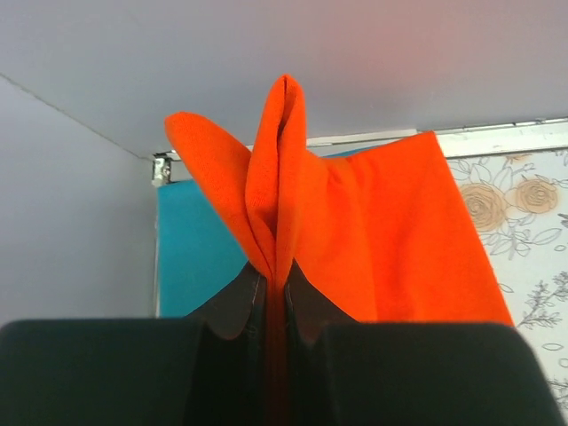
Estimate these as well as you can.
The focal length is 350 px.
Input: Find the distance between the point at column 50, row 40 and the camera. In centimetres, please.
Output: about 18.6 cm
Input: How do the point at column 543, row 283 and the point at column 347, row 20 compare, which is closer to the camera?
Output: the point at column 347, row 20
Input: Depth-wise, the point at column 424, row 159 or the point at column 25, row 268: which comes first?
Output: the point at column 25, row 268
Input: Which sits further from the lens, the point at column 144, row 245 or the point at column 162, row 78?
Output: the point at column 144, row 245
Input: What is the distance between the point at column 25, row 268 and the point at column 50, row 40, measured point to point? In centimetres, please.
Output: about 13.7 cm
